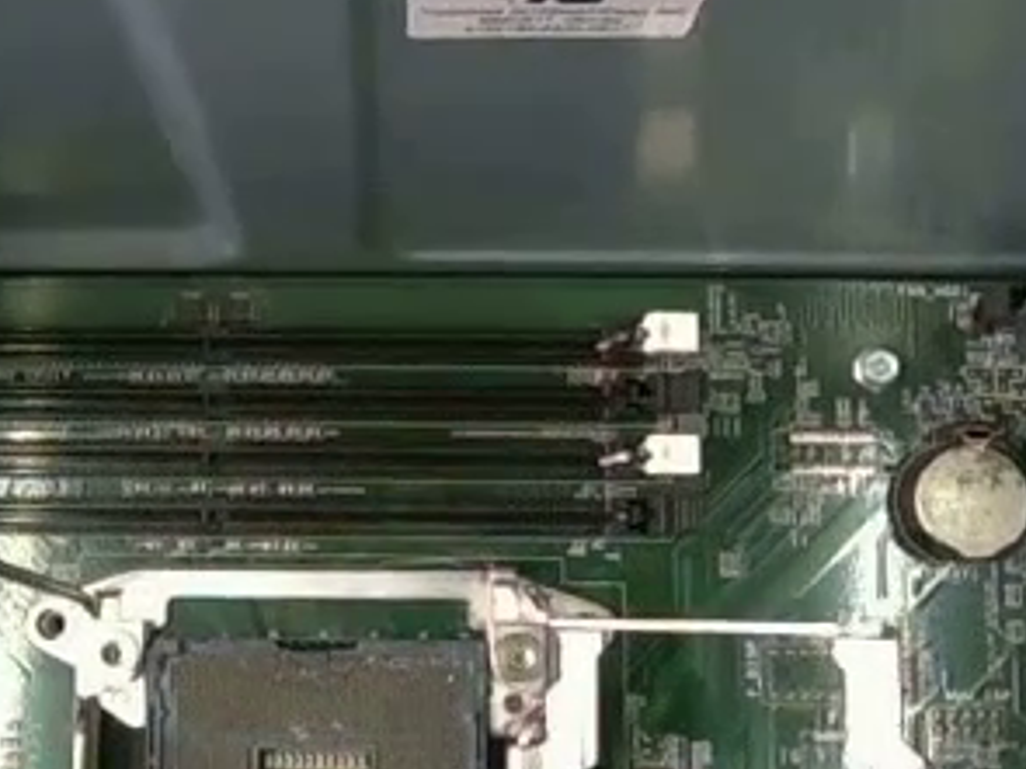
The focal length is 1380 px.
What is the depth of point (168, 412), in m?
0.25
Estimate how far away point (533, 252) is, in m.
0.24
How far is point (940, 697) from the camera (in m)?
0.24
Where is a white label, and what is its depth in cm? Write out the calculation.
Position in the image: (551, 1)
Edge pixels: (408, 3), (704, 3)
Apparent span = 704 − 408 = 296 px
Physical span ≈ 3.0 cm
Distance from the camera = focal length × physical span ÷ apparent span = 1380 × 3.0 ÷ 296 = 14.0 cm
